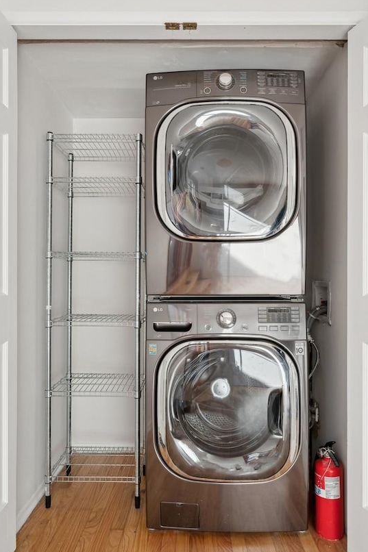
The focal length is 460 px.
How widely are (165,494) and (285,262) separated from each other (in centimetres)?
106

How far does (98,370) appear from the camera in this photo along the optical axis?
2.84m

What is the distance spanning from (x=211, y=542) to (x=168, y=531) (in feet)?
0.63

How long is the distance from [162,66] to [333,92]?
0.79 metres

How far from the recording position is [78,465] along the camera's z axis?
260 cm

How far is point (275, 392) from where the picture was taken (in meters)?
1.89

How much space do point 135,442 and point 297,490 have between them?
75cm

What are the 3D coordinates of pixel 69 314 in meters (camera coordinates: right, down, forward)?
(-0.64, 0.22, 2.59)

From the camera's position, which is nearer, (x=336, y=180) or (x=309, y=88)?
(x=336, y=180)

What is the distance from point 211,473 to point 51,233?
1.29m

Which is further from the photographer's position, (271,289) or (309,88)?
(309,88)

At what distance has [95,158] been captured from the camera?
2.81 metres

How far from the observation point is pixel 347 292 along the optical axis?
6.10 ft

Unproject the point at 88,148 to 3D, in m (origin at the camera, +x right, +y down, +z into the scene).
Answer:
(-0.56, -0.75, 2.75)

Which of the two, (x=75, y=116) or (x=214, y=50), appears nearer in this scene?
(x=214, y=50)

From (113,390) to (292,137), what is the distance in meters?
1.70

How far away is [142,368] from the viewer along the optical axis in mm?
2819

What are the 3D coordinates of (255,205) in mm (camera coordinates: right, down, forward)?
(292, -291, 1901)

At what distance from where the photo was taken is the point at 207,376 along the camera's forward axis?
1.90 meters

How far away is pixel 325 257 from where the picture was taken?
2192mm

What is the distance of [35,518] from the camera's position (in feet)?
6.78

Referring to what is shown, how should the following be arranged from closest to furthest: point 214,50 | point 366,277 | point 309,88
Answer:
point 366,277
point 214,50
point 309,88

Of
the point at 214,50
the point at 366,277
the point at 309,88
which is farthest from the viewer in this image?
the point at 309,88
